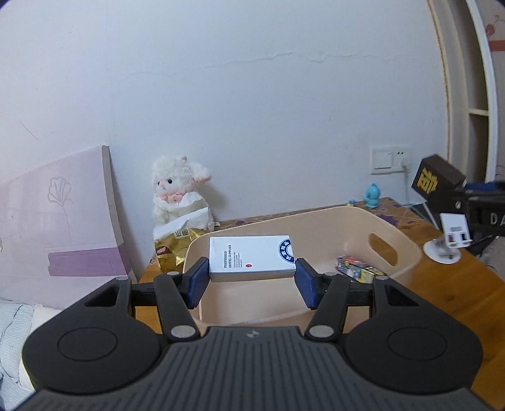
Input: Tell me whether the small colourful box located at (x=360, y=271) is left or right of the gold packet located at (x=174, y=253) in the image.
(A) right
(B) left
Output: (A) right
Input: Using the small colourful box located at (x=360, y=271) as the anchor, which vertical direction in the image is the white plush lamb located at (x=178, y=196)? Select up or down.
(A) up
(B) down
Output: (A) up
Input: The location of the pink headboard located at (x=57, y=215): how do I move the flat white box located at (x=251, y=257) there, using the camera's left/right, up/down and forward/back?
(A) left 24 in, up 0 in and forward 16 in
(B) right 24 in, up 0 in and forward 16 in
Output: (A) left 24 in, up 0 in and forward 16 in
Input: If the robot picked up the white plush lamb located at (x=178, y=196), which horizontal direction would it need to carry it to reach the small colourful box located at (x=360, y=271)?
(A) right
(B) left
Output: (A) right
